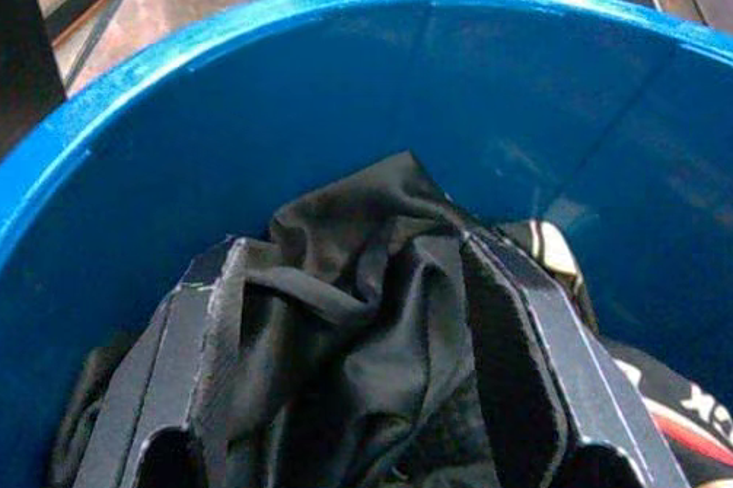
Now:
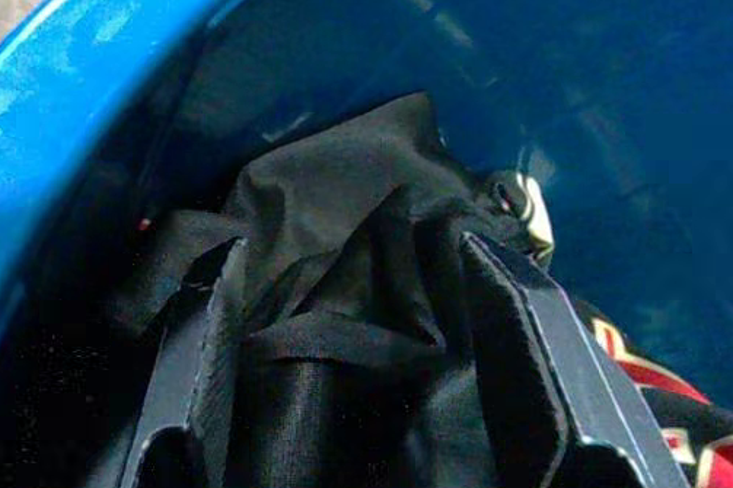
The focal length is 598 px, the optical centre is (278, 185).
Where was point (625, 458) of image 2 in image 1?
on the gripper
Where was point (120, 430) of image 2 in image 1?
on the gripper
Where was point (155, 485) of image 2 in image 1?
on the gripper
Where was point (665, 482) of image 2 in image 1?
on the gripper
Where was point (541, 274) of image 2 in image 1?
on the gripper
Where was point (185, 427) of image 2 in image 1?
on the gripper
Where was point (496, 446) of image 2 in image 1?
on the gripper
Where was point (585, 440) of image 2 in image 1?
on the gripper
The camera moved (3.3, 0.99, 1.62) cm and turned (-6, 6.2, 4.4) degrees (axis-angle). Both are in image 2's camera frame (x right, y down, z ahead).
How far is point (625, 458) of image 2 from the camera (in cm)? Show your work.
Match in image 1: it moves with the camera, so can't triangulate
Depth ≈ 6.3 cm
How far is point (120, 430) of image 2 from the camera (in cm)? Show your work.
Match in image 1: it moves with the camera, so can't triangulate
Depth ≈ 6.7 cm
